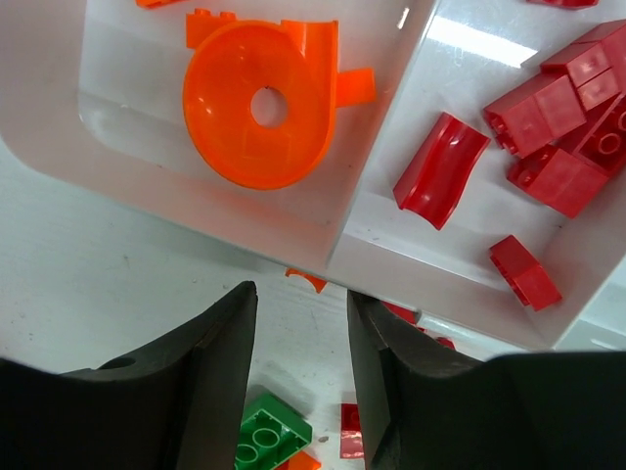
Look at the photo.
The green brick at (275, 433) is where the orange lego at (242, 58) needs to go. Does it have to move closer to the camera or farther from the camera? farther
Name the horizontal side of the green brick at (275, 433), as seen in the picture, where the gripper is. right
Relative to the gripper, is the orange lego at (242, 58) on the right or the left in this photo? left
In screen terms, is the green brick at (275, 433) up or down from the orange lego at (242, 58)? down
